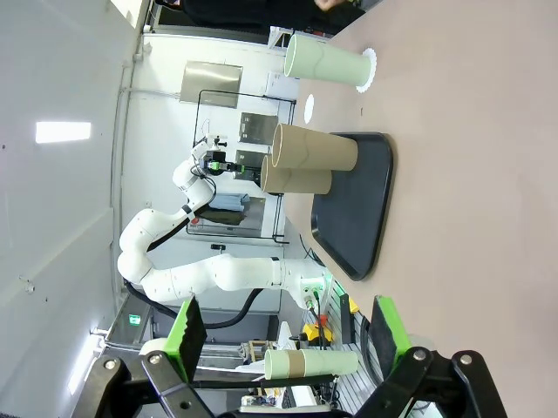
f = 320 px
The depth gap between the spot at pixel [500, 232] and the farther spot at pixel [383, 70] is 0.25 metres.
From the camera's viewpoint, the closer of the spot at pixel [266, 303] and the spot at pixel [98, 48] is the spot at pixel [98, 48].
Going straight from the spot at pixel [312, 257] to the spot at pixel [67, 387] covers 3.37 metres.
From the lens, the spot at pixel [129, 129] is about 3.88 metres away.
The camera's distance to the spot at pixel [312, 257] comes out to 1.11 metres.
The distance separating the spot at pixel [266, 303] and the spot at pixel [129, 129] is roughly 3.31 metres.
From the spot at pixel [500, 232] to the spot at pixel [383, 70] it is 0.38 metres.
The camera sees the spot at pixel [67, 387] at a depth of 2.55 metres.
